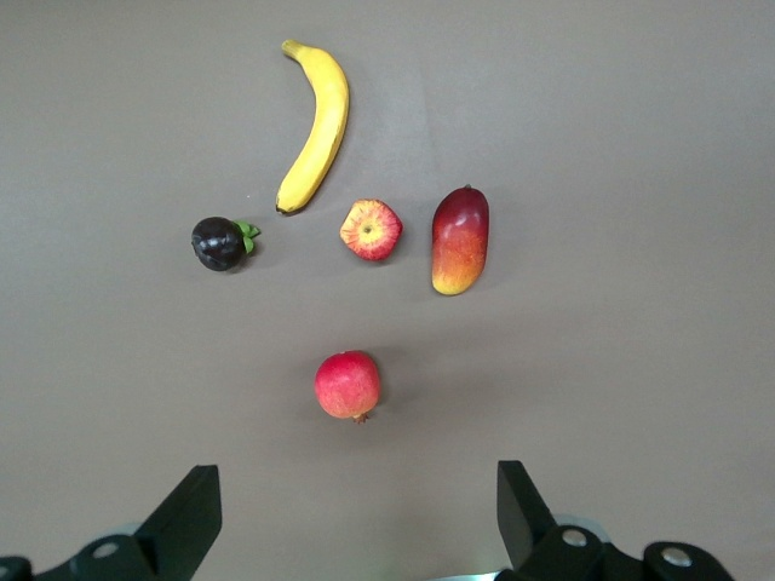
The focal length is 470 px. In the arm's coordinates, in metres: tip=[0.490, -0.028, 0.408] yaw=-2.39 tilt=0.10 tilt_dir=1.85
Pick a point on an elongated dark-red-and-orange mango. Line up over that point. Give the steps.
Elongated dark-red-and-orange mango: at (460, 237)
Going straight down, the gripper lands at: (397, 288)
Offset right in the picture ≈ 0.070 m
Offset up in the picture ≈ 0.062 m
Picture right, in the arm's axes = (cos(yaw), sin(yaw)) = (cos(-2.39), sin(-2.39)) = (-0.731, -0.683)
Picture up, in the arm's axes = (-sin(yaw), cos(yaw)) = (0.683, -0.731)
Move = offset right × picture right + offset up × picture up = 0.070 × (-0.731, -0.683) + 0.062 × (0.683, -0.731) = (-0.009, -0.093) m
New position = tip + move = (0.490, -0.028) + (-0.009, -0.093) = (0.481, -0.121) m
Distance to move = √((-0.009)² + (-0.093)²) = 0.093 m
Lined up before moving (within 0.02 m)? 0.093 ≥ 0.02, so no
